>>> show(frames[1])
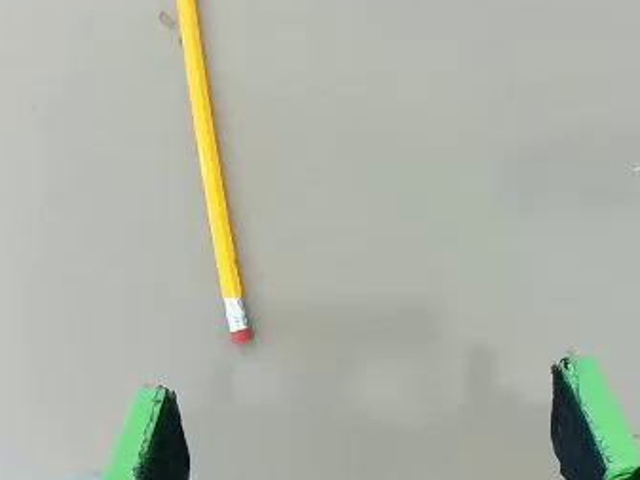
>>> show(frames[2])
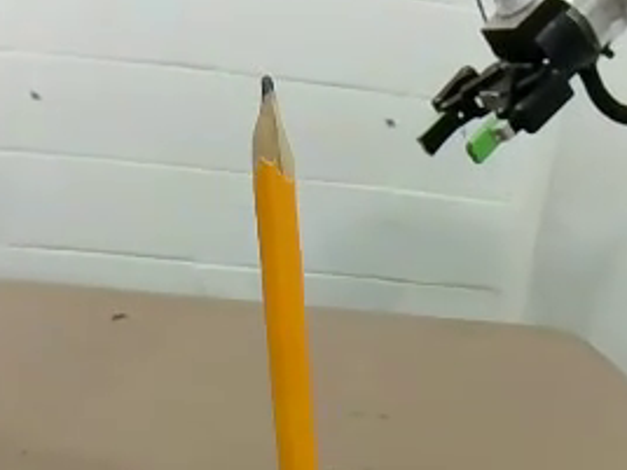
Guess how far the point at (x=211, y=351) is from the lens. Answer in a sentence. The camera is separated from the point at (x=211, y=351) by 0.639 m.
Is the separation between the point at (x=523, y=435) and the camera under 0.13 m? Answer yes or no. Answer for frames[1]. no
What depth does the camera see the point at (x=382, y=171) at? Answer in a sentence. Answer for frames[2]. The camera is separated from the point at (x=382, y=171) by 1.694 m.
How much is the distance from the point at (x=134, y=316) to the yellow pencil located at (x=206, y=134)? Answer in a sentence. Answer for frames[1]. The point at (x=134, y=316) and the yellow pencil located at (x=206, y=134) are 0.078 m apart.
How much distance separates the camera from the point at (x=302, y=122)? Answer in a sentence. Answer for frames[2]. The point at (x=302, y=122) lies at roughly 1.644 m from the camera.
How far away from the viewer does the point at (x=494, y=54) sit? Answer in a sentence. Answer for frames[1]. The image puts the point at (x=494, y=54) at a depth of 0.248 m.
